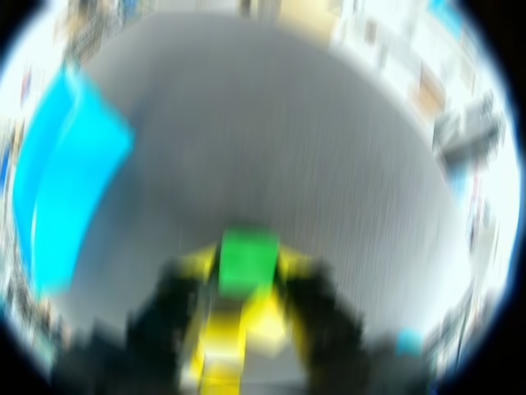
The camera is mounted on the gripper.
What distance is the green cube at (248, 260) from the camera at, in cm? 8.6cm
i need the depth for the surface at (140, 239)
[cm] 11.3cm
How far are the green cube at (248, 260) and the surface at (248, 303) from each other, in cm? 5.0cm
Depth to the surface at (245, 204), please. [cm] 11.5cm
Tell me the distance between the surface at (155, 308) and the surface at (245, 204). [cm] 8.3cm
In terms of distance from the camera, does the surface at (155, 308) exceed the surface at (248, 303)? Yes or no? no
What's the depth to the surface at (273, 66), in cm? 12.6cm
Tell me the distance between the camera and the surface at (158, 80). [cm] 12.9cm
